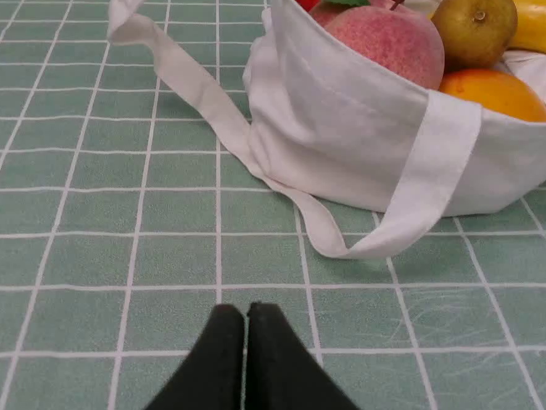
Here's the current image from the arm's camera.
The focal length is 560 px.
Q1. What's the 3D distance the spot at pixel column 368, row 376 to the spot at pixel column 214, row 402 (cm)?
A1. 19.8 centimetres

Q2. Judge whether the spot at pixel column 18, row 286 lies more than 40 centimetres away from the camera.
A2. no

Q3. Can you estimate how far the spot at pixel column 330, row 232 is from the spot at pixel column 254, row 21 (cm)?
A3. 27.8 centimetres

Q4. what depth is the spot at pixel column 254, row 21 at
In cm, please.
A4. 51.6 centimetres

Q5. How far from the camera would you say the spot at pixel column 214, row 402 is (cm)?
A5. 7.7 centimetres

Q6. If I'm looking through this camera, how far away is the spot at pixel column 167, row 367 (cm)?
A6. 25.5 centimetres

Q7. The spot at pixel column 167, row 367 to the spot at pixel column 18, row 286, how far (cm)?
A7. 9.3 centimetres

